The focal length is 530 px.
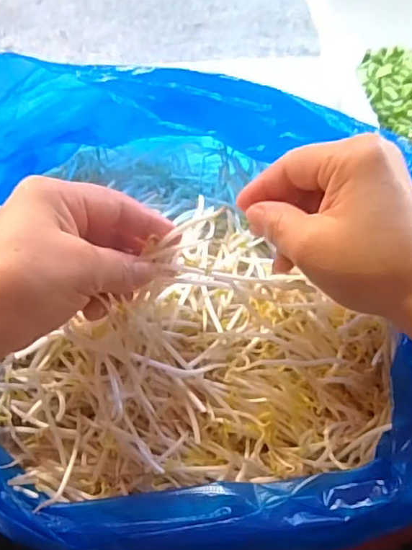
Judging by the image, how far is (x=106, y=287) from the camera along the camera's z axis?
281 mm

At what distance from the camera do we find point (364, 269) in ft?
0.849

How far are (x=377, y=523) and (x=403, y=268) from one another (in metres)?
0.155

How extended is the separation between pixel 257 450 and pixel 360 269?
134mm

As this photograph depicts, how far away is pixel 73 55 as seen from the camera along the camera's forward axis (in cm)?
251.6

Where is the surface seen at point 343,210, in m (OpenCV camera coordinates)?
(0.064, -0.026, 0.266)

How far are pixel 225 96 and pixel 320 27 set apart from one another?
14.81 inches

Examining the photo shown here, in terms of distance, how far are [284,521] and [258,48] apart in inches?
96.94

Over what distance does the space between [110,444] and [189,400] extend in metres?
0.060

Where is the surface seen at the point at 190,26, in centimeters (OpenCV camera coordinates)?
(-7.0, -98.3, 256.4)

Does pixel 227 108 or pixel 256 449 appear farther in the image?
pixel 227 108

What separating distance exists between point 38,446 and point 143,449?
7.8cm

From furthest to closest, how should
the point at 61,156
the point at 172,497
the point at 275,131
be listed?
the point at 61,156
the point at 275,131
the point at 172,497

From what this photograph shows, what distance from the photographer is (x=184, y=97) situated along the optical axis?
39.9 cm

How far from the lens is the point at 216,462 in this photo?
1.066 feet

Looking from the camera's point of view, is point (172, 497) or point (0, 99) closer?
point (172, 497)

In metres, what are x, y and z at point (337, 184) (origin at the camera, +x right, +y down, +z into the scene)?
(0.063, -0.039, 0.275)

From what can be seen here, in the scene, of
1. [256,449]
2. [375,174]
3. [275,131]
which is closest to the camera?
[375,174]

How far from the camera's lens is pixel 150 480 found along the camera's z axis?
312 millimetres

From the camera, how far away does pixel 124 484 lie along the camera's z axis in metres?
0.324

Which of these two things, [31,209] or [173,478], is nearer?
[31,209]

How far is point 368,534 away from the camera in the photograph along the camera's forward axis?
294mm

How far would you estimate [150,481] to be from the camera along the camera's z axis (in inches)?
12.29
